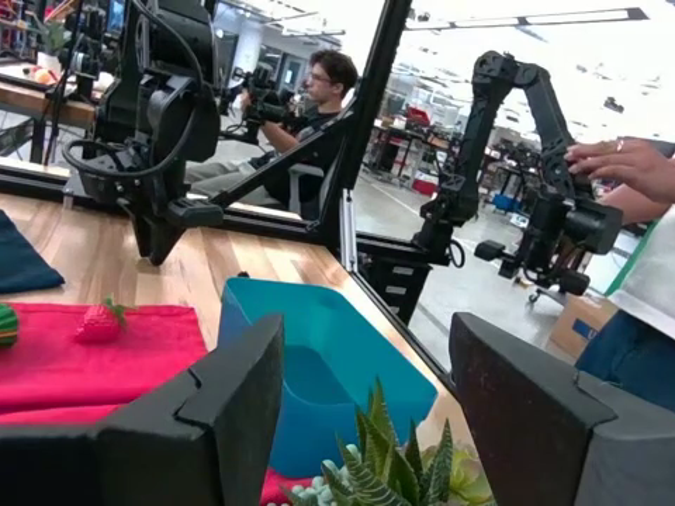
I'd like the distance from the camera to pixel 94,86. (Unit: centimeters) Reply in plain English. Pixel 94,86 has a depth from the camera of 172.2cm.
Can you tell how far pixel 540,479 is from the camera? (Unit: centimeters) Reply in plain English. The estimated depth of pixel 540,479 from the camera is 7.0cm.
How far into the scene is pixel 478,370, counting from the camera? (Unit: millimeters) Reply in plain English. Relative to the camera, pixel 478,370 sits at a depth of 90mm.
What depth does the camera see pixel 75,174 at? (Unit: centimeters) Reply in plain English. The z-distance from the camera to pixel 75,174 is 71.5cm.
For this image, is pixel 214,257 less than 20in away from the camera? No
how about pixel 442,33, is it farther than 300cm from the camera Yes
